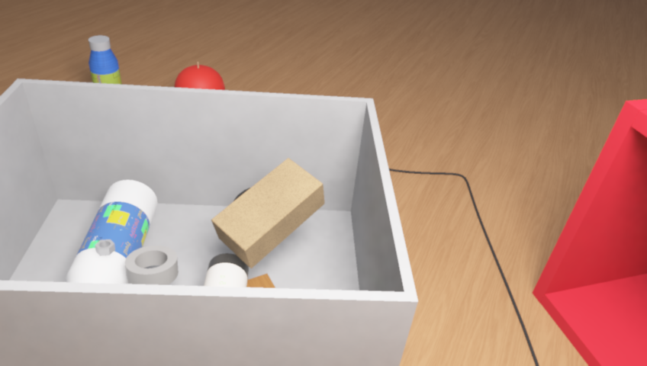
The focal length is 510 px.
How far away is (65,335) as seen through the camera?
0.375m

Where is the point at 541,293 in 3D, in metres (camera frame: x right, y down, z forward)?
(0.250, 0.127, 0.591)

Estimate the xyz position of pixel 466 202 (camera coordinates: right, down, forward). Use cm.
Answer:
(20.5, 2.8, 73.6)

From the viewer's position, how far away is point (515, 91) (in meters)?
1.036

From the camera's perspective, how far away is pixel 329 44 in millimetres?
1154

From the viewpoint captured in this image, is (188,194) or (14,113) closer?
(14,113)

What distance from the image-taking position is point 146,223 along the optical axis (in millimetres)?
592

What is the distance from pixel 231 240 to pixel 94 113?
237mm

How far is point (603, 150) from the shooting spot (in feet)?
1.581

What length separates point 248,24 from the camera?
1210 millimetres

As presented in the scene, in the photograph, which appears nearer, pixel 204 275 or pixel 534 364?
pixel 534 364

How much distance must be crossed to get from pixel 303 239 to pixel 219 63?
530mm

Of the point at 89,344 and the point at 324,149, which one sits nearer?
the point at 89,344

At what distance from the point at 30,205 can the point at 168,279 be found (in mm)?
214

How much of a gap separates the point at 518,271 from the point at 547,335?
0.308 feet

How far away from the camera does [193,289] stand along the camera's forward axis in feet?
1.170

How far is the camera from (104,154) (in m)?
0.628
